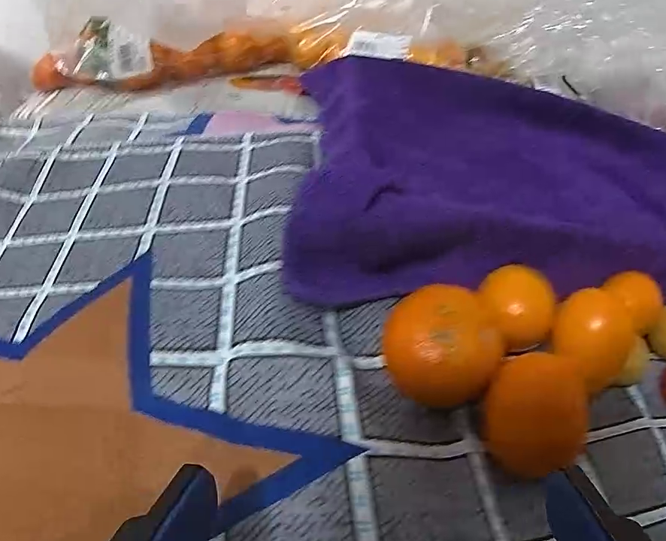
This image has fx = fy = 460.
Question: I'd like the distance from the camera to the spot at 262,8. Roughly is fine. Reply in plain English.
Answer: Seen from the camera, the spot at 262,8 lies at a depth of 41 centimetres.

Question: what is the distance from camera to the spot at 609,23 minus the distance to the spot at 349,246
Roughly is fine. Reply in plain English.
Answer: Seen from the camera, the spot at 609,23 lies further off than the spot at 349,246 by about 16 centimetres.

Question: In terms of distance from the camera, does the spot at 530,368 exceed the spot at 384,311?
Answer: Nope

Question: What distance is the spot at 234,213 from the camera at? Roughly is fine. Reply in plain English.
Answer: Relative to the camera, the spot at 234,213 sits at a depth of 22 centimetres.

